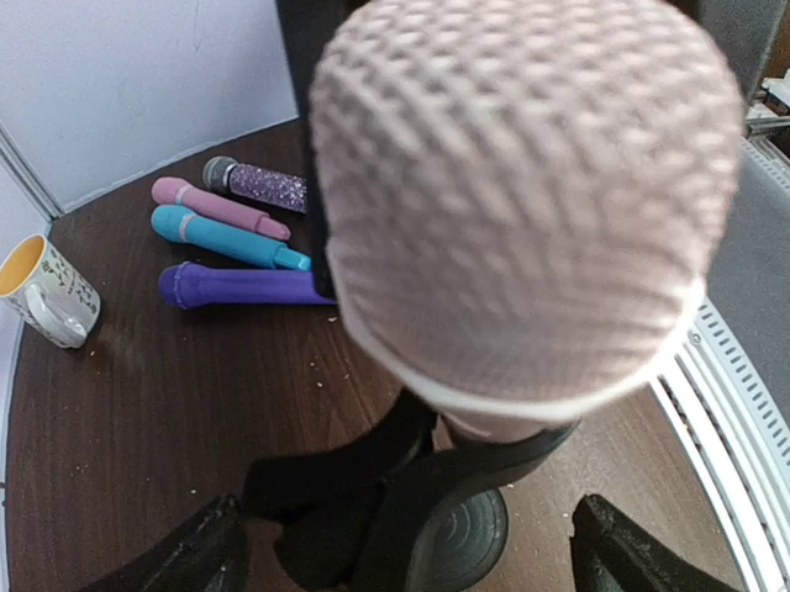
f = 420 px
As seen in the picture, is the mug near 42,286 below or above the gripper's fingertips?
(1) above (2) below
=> 1
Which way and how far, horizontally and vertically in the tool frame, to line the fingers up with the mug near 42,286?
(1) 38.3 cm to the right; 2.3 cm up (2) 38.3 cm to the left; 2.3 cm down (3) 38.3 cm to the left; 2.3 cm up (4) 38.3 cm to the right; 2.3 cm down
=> 2
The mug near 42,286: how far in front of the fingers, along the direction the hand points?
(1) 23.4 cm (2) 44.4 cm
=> 1
